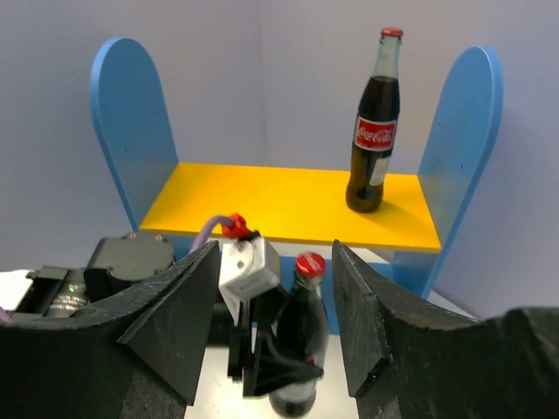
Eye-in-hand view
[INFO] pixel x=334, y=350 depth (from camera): 68.8 centimetres
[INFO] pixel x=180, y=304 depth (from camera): 9.6 centimetres
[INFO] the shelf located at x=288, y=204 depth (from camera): 61.1 centimetres
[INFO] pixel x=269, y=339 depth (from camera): 29.5 centimetres
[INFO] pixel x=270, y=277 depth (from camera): 28.6 centimetres
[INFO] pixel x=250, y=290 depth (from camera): 28.9 centimetres
